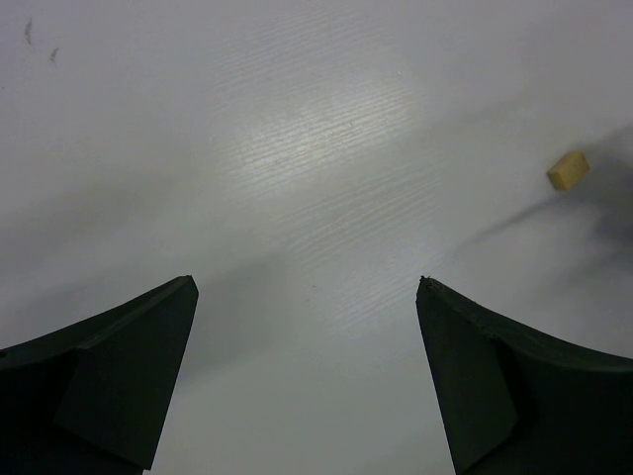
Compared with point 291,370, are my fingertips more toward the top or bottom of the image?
The fingertips are nearer the top of the image than point 291,370.

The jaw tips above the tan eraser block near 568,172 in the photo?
No.

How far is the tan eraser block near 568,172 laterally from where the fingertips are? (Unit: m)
It's 0.231 m right.

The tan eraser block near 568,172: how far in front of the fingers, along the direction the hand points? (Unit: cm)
Approx. 18.4 cm.

